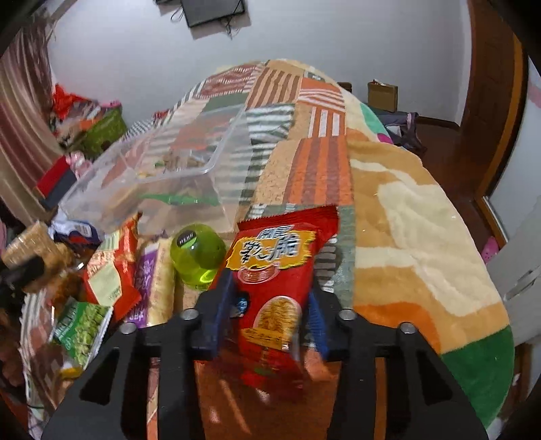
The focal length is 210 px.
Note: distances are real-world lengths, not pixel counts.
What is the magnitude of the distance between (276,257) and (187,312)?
5.9cm

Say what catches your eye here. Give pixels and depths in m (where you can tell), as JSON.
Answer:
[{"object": "purple-edged pale packet", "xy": [156, 281], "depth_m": 0.139}, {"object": "yellow label", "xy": [277, 258], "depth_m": 0.117}, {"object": "dark cap", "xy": [21, 273]}, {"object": "green pea packet", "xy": [83, 325]}]

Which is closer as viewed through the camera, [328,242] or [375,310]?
[375,310]

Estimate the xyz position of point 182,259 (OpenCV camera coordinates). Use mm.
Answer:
(-60, 26, 145)

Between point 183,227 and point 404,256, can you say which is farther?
point 183,227

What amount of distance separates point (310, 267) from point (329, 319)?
0.034m

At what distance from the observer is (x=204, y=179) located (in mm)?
146

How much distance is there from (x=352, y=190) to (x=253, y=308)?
0.155 m

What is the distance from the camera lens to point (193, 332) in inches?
2.73

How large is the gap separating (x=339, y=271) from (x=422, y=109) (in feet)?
6.671

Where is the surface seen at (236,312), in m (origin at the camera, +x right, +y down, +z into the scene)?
(-0.015, 0.046, 0.102)

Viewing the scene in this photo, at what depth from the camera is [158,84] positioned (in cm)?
122.1

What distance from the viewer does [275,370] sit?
8.3 centimetres

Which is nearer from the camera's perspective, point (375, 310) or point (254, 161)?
point (375, 310)

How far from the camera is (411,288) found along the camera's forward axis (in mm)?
119

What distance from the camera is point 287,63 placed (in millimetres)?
548

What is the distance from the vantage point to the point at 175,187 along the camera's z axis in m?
0.152

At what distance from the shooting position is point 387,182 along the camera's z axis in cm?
20.7
